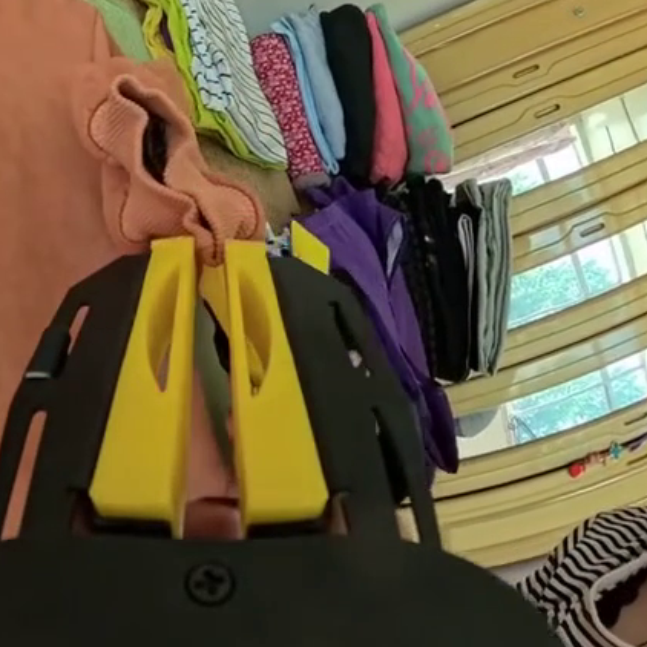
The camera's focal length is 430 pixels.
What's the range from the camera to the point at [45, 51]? The distance between the lens and the point at [45, 51] is 27.2 cm.
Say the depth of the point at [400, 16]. The depth of the point at [400, 16] is 126.7 cm.
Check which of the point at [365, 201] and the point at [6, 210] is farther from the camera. Between the point at [6, 210] and the point at [365, 201], the one that lies farther from the camera is the point at [365, 201].
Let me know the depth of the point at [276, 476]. The estimated depth of the point at [276, 476] from the camera is 7.2 cm.
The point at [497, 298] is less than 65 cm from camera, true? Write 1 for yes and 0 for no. 0
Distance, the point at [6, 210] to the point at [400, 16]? As the crow flies, the point at [6, 210] to the point at [400, 16] is 151.5 cm.
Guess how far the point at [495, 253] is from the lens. Along the camera's viewing axis, the point at [495, 253] is 95.0 cm out.
